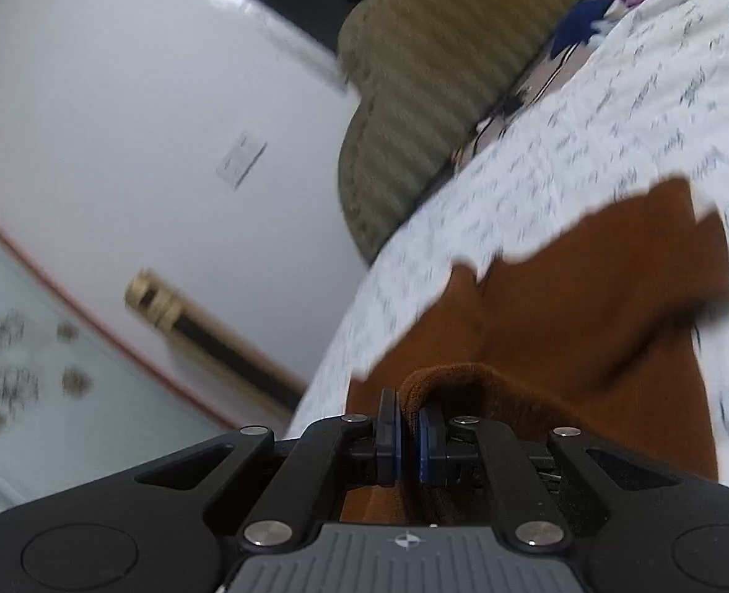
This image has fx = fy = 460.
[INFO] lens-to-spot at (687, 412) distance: 18 cm
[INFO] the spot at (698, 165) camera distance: 28 cm
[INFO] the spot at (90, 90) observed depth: 129 cm
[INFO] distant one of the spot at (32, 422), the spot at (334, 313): the spot at (334, 313)
